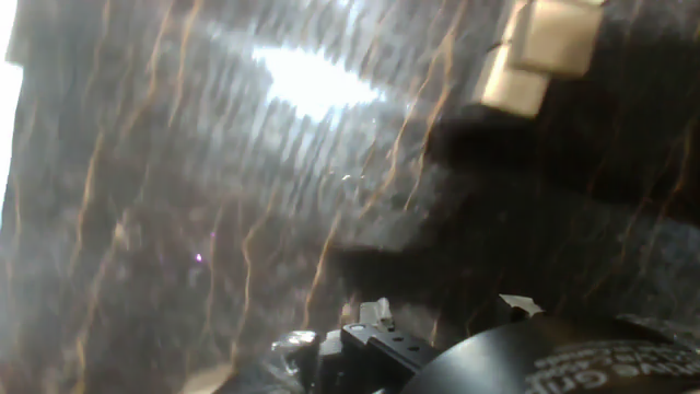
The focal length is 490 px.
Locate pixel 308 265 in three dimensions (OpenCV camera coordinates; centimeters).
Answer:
(-3.0, 4.0, 30.5)

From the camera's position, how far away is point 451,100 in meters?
0.285

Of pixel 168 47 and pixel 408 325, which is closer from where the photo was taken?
pixel 168 47

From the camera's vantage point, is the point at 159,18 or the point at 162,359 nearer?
the point at 159,18

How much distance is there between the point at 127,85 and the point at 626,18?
284 millimetres

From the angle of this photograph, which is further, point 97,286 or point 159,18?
point 97,286

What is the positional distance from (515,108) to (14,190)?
0.965ft

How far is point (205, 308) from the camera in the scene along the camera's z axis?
1.018ft

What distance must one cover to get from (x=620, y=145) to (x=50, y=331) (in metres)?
0.366

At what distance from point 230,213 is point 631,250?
0.243 m

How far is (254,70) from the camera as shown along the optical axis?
284 mm

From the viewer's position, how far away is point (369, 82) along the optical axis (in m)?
0.284

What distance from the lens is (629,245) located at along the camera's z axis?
29.9cm

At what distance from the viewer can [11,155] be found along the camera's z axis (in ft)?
0.969

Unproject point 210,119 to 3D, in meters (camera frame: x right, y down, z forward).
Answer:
(-0.086, -0.047, 0.290)

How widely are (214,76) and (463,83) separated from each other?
0.467 ft

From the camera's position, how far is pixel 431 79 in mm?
283

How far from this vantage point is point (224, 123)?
29.0 centimetres

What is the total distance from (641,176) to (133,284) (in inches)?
12.29

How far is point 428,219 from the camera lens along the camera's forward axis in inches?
11.74

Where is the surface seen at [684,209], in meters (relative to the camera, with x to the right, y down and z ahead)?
(0.194, 0.006, 0.295)
